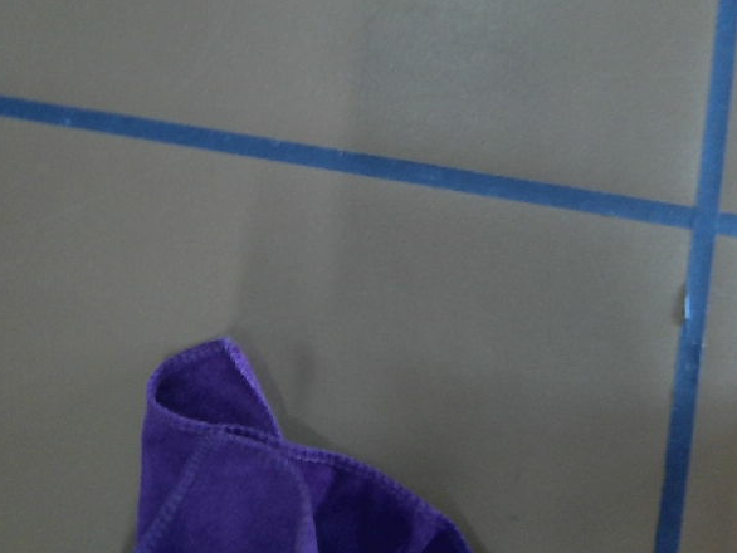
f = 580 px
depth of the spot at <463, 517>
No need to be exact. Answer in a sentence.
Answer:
The spot at <463, 517> appears at a camera distance of 0.24 m.
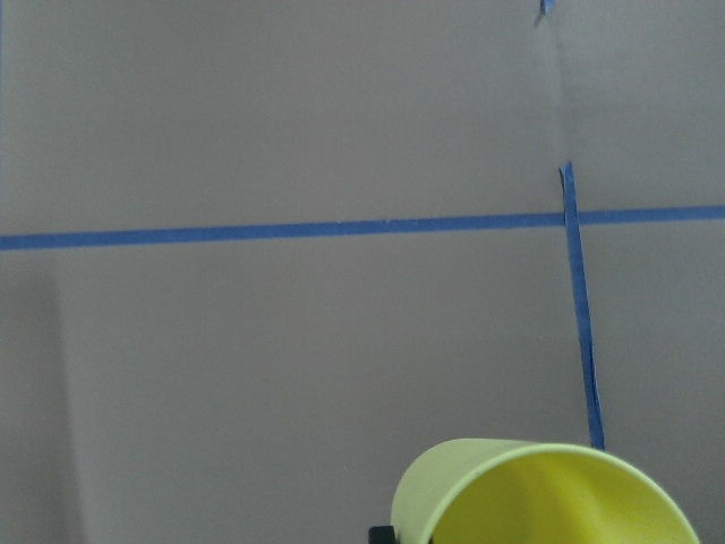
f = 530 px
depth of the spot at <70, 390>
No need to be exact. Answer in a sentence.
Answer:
The spot at <70, 390> appears at a camera distance of 0.34 m.
